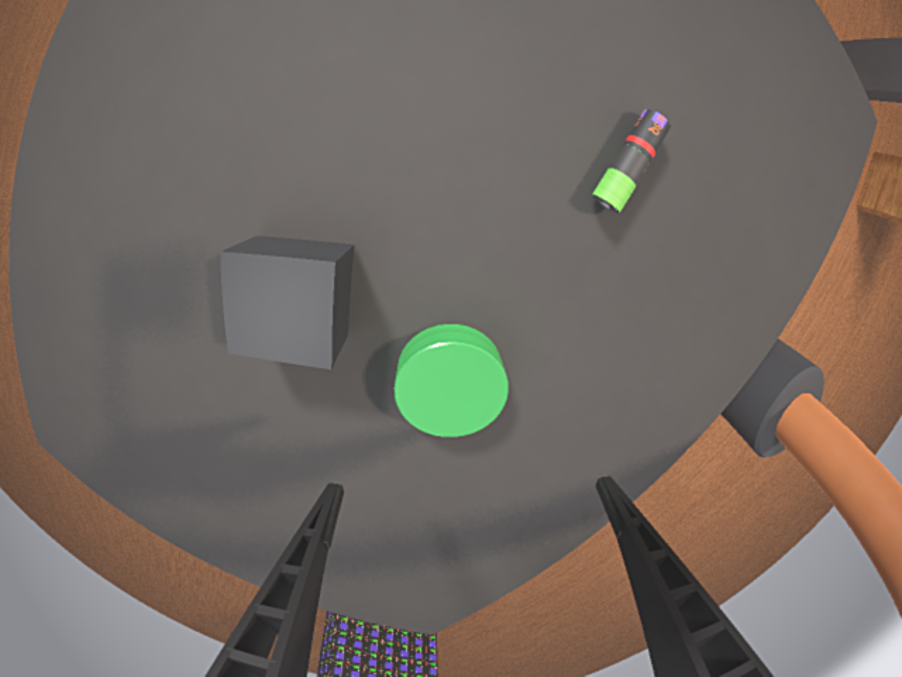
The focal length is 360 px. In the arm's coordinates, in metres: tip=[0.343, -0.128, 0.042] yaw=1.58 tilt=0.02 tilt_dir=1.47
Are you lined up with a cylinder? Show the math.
Cylinder: at (450, 381)
Where the gripper would land: (463, 410)
Error right in the image: about -0.007 m
Error up in the image: about 0.016 m
Image right, in the arm's axes = (cos(yaw), sin(yaw)) = (cos(1.58), sin(1.58)) = (-0.009, 1.000)
Image up, in the arm's axes = (-sin(yaw), cos(yaw)) = (-1.000, -0.009)
Move = error right * image right + error up * image up = -0.007 * (-0.009, 1.000) + 0.016 * (-1.000, -0.009) = (-0.016, -0.007) m
Target = tip + move = (0.343, -0.128) + (-0.016, -0.007) = (0.327, -0.135) m
Length of the move = sqrt((-0.016)^2 + (-0.007)^2) = 0.017 m
Lined up (within 0.02 m)? 0.017 < 0.02, so yes
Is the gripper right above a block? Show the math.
Block: at (286, 299)
Where the gripper would land: (463, 410)
Error right in the image: about -0.069 m
Error up in the image: about 0.060 m
Image right, in the arm's axes = (cos(yaw), sin(yaw)) = (cos(1.58), sin(1.58)) = (-0.009, 1.000)
Image up, in the arm's axes = (-sin(yaw), cos(yaw)) = (-1.000, -0.009)
Move = error right * image right + error up * image up = -0.069 * (-0.009, 1.000) + 0.060 * (-1.000, -0.009) = (-0.059, -0.070) m
Target = tip + move = (0.343, -0.128) + (-0.059, -0.070) = (0.284, -0.198) m
Length of the move = sqrt((-0.059)^2 + (-0.070)^2) = 0.092 m
Lined up (within 0.02 m)? 0.092 >= 0.02, so no
